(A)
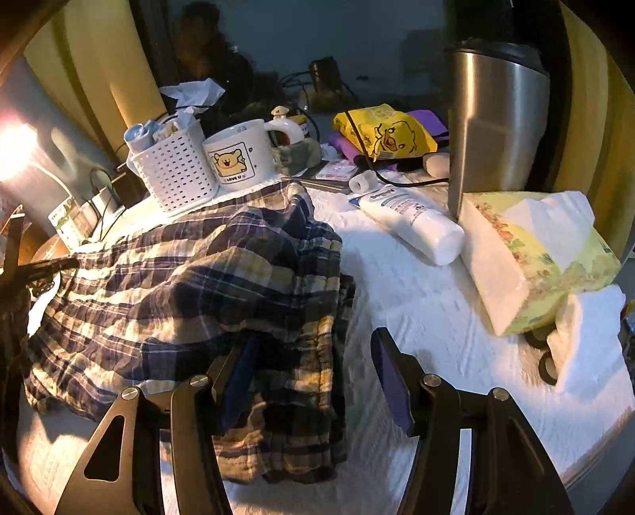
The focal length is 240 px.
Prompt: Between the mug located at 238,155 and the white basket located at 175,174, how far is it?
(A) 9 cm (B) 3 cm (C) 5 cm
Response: (A)

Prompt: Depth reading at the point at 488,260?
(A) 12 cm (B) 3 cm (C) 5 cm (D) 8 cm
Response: (A)

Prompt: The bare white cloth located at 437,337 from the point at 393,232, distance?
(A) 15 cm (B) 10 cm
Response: (B)

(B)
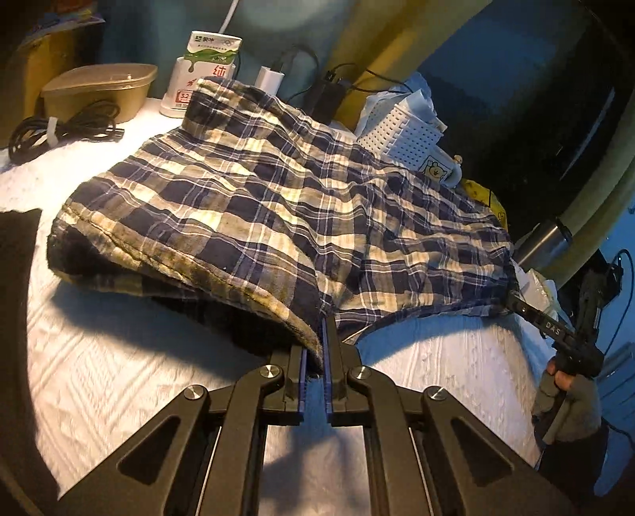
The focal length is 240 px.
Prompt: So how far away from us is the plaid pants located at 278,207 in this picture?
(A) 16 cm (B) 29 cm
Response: (A)

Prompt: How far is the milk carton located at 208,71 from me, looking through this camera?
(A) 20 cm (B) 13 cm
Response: (A)

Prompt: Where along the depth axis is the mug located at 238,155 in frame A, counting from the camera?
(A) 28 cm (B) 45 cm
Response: (A)

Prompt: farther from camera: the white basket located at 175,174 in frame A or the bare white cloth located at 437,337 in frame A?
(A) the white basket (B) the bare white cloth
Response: (A)

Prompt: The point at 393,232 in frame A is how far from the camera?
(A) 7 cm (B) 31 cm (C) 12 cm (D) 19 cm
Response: (D)

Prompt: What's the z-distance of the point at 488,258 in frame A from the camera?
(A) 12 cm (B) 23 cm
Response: (A)

